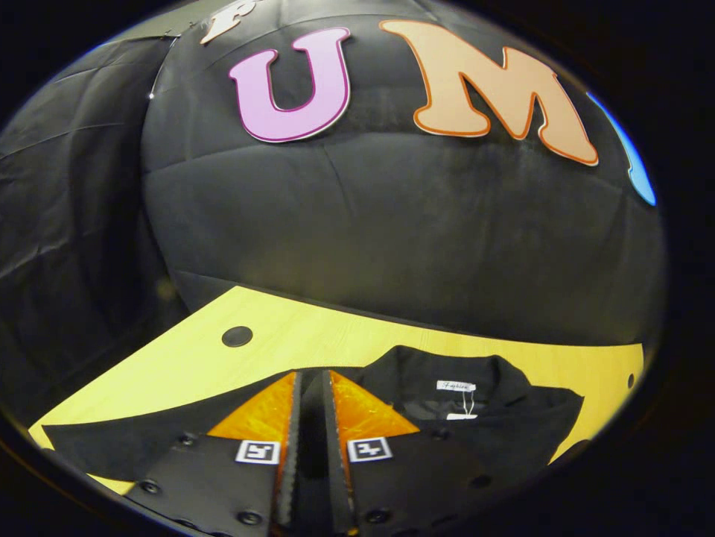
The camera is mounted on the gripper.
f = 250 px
distance camera pixel (311, 351)
Reply in plain English.

From the viewpoint of this photo, pixel (311, 351) is 30.1 cm away.

How far is pixel (150, 225) from me, looking through this camera? Reply in plain English.

The distance from the camera to pixel (150, 225) is 55.1 cm.

Check which of pixel (438, 451) and pixel (123, 244) is farther from the camera. Reply in plain English.

When pixel (438, 451) and pixel (123, 244) are compared by camera distance, the farther is pixel (123, 244).

Between pixel (311, 351) and pixel (123, 244), what's the distance? Reply in plain English.

distance from pixel (311, 351) to pixel (123, 244) is roughly 69.8 cm

